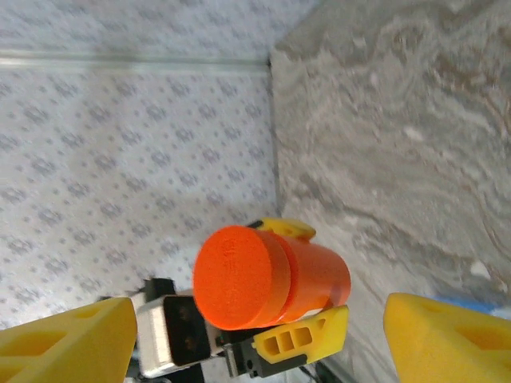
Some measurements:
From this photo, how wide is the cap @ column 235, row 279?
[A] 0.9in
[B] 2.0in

[B] 2.0in

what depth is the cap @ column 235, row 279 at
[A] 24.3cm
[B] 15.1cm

[B] 15.1cm

